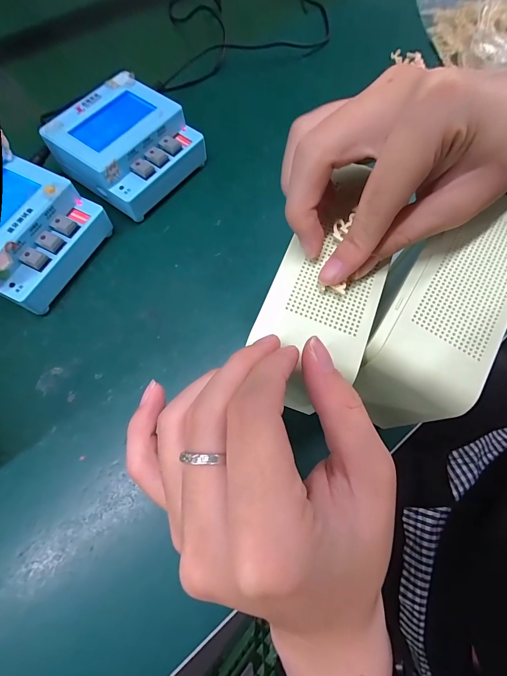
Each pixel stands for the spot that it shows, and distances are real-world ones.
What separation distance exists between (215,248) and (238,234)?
2.7 cm

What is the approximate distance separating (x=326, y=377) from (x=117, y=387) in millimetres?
185

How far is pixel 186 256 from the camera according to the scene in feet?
0.945

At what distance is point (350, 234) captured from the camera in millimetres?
144

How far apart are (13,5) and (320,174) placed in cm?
81.0

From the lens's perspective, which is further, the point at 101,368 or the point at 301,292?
the point at 101,368

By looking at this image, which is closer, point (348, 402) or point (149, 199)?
point (348, 402)

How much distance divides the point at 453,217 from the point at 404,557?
1.069ft

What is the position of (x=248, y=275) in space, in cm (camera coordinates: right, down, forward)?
(-0.4, -5.5, 28.1)

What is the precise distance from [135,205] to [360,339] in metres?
0.232

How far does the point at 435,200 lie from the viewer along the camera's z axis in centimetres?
14.0

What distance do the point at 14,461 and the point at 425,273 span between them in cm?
29.2

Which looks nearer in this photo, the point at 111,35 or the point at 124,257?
the point at 124,257

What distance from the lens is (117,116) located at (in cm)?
28.8

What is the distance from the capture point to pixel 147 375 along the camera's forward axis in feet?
0.816

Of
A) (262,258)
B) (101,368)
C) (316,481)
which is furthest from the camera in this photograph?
(262,258)

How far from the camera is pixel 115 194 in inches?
10.88

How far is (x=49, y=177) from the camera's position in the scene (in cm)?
25.6

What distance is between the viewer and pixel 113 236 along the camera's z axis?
0.295 metres

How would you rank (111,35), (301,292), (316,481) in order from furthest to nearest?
1. (111,35)
2. (301,292)
3. (316,481)

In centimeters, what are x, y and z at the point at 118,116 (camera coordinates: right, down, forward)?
(-11.9, -19.5, 28.6)

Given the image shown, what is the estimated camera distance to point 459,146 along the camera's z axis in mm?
121

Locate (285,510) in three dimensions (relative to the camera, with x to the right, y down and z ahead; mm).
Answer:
(8, 45, 81)
